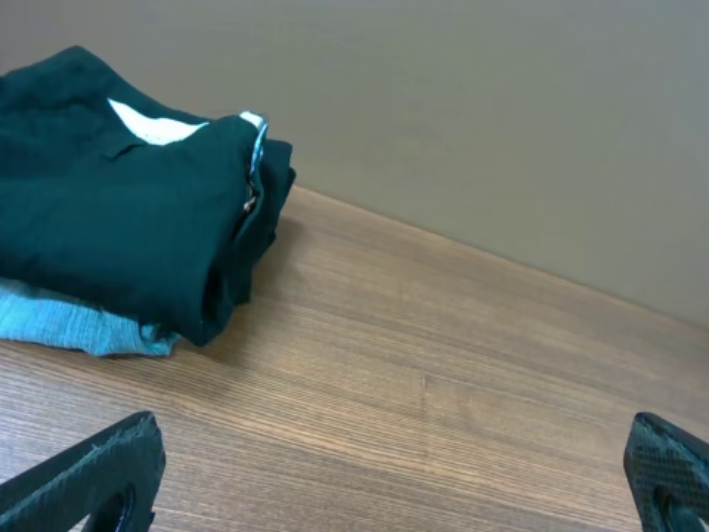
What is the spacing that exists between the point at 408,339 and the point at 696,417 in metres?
0.317

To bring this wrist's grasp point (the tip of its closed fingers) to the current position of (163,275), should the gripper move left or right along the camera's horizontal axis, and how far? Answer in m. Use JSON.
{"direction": "left", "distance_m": 0.112}

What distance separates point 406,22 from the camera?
1.658 feet

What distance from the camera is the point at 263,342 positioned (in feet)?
1.190

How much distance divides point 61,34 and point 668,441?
0.676 meters

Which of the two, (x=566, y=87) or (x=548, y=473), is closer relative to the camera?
(x=548, y=473)

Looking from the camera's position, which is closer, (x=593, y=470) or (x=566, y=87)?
(x=593, y=470)

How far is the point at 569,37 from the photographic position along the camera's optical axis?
1.607ft

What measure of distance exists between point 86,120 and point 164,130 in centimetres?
5.9

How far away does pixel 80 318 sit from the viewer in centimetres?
29.1

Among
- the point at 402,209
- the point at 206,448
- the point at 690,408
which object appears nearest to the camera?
the point at 206,448

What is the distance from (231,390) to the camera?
1.036ft

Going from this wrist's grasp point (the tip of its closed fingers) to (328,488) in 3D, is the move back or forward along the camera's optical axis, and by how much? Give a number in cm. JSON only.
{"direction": "forward", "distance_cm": 18.2}

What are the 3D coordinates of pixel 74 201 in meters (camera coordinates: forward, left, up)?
(0.297, 0.164, 0.038)

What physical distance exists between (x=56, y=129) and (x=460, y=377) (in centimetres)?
36.6

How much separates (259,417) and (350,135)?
376mm

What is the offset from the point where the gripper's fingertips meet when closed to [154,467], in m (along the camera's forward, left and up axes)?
(0.001, 0.046, -0.005)

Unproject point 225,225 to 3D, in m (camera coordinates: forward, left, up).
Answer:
(0.307, 0.080, 0.025)

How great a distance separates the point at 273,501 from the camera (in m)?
0.261

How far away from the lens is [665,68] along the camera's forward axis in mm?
492

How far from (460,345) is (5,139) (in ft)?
1.226

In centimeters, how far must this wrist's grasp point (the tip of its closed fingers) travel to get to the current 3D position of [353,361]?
28.3

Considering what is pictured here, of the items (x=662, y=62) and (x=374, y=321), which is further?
(x=662, y=62)

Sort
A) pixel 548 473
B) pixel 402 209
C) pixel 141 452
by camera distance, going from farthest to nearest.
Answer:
pixel 402 209 → pixel 548 473 → pixel 141 452

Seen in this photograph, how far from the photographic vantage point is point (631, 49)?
0.487 metres

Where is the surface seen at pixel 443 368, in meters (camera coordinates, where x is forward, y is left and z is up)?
(0.399, -0.076, -0.086)

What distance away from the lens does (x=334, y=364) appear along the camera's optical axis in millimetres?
366
